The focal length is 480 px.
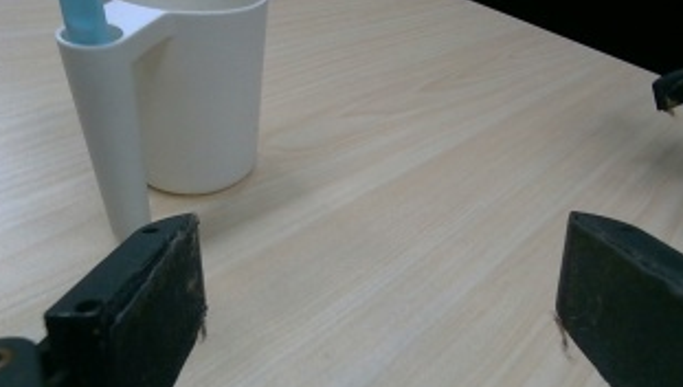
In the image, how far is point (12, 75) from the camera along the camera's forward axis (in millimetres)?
320

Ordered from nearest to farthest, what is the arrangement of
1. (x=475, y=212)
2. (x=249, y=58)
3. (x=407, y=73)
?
(x=249, y=58), (x=475, y=212), (x=407, y=73)

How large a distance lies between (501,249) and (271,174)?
13.5 cm

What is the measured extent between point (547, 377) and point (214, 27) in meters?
0.201

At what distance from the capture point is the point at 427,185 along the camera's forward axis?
0.958 ft

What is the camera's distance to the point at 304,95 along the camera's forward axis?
1.170 ft

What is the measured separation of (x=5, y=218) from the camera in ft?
0.725

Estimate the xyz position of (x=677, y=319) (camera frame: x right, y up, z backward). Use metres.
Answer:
(0.048, -0.018, -0.067)

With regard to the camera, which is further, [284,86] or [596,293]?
[284,86]

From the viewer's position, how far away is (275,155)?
0.957 ft

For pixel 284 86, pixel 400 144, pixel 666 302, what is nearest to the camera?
pixel 666 302

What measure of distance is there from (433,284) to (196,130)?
0.440 feet

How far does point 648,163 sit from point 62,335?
40.0 cm

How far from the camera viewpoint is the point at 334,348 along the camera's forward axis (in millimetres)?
193

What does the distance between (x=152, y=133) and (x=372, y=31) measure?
313 millimetres

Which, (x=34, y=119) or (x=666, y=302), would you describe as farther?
(x=34, y=119)

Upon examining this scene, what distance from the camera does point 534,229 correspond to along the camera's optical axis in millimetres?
276

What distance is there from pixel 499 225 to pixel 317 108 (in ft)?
0.497

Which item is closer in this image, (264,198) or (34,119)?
(264,198)

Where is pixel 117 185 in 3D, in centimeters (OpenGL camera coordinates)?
(-9.1, 0.3, -19.4)

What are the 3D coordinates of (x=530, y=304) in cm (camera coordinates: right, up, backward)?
(9.2, -5.4, -22.9)

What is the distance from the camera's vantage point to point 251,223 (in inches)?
9.57

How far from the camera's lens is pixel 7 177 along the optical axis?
243 mm
